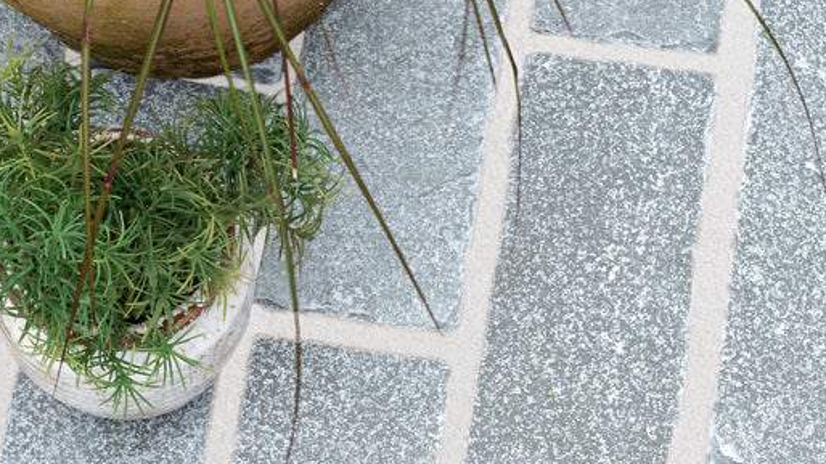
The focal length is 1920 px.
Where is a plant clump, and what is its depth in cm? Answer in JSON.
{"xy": [139, 225], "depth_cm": 122.6}
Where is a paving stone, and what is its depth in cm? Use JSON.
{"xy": [584, 350], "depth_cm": 141.5}
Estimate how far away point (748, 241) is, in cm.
143.0
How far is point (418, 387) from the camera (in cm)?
140.7
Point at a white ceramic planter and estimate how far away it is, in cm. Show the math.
Position in the image: (193, 341)
Endpoints: (42, 389), (248, 318)
Span in the image = √((248 - 42)² + (389 - 318)²) = 218 px
Real span ≈ 15.0 cm
Distance = focal length · real span / span in the image = 1920 · 15.0 / 218 = 132.1 cm
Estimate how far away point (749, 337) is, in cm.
141.8
